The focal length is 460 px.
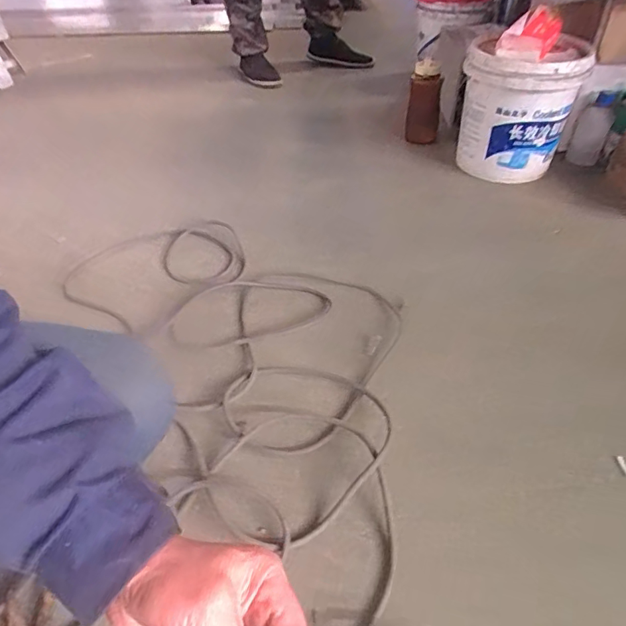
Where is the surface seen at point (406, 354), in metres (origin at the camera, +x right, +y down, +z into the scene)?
(0.152, 0.068, 0.751)

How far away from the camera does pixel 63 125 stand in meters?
1.695

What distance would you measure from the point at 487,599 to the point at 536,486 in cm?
16.1

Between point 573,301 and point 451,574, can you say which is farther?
point 573,301

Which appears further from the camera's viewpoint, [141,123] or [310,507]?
[141,123]

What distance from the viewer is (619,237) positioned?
0.958 metres

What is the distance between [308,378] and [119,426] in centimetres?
40.7

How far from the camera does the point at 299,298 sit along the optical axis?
2.823ft

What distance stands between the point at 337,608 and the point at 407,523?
0.131 metres

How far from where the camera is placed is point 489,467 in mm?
610

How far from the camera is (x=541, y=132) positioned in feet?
3.717

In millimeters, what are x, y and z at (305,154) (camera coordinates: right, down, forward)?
(-22, -451, 1308)

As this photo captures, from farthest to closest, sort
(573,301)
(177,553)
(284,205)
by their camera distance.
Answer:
(284,205)
(573,301)
(177,553)

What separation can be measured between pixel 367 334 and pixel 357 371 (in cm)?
8.7

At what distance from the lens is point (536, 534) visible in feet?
1.813

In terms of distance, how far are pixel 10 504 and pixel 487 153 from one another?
124.1 cm

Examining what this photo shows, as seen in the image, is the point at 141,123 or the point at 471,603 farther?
the point at 141,123

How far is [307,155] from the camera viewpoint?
4.287 feet

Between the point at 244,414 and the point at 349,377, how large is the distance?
167mm

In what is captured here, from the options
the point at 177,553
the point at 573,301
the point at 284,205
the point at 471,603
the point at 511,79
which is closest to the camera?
the point at 177,553

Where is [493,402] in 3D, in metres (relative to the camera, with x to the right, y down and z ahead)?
(0.267, 0.133, 0.681)

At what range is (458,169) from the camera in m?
1.254

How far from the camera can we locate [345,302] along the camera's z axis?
84.3 cm
